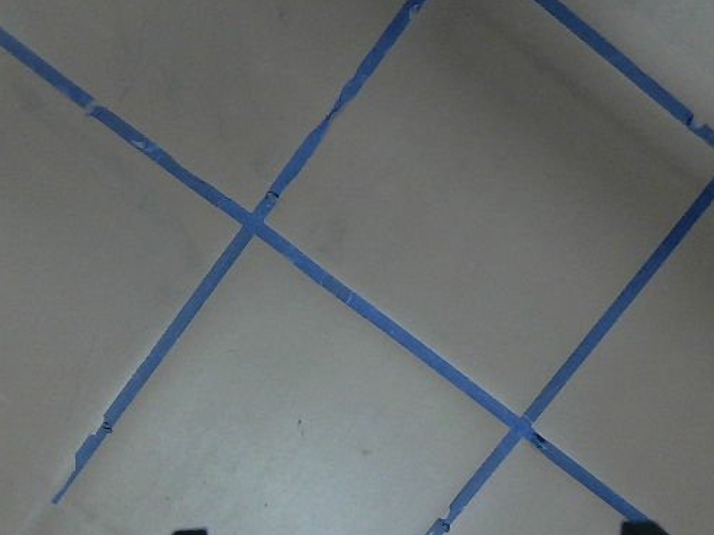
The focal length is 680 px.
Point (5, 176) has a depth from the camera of 46.1 centimetres.
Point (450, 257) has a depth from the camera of 46.8 centimetres.
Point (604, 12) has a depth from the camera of 45.5 centimetres.
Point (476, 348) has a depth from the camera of 47.3 centimetres.
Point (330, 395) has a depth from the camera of 47.5 centimetres.
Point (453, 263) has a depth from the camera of 46.8 centimetres.
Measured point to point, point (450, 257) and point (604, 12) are 19.1 centimetres apart.
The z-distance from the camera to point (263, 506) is 48.2 centimetres.
